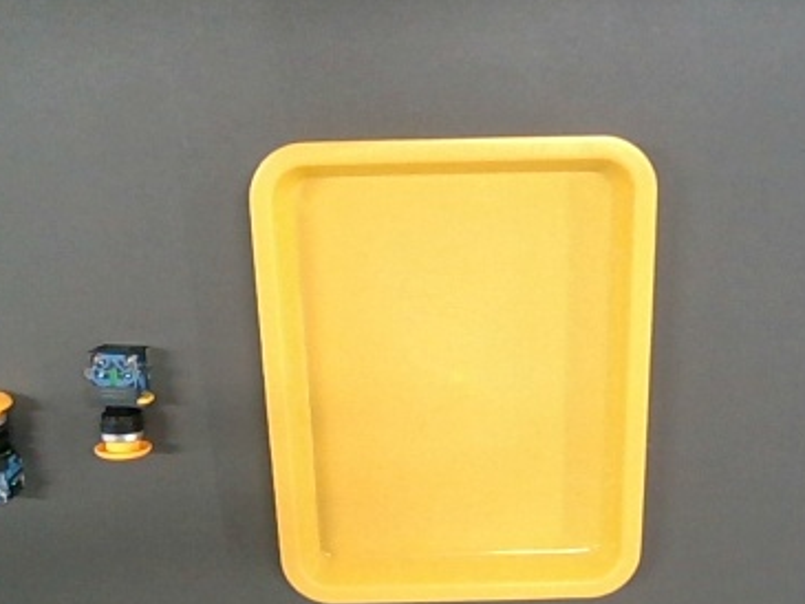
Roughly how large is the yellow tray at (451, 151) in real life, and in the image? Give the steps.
Actual span ≈ 33.4 cm
Edges: (451, 139), (462, 599)
Span in the image = sqrt((462 - 451)^2 + (599 - 139)^2) = 460 px
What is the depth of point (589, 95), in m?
0.56
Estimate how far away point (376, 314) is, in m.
0.60
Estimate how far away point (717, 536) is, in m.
0.66
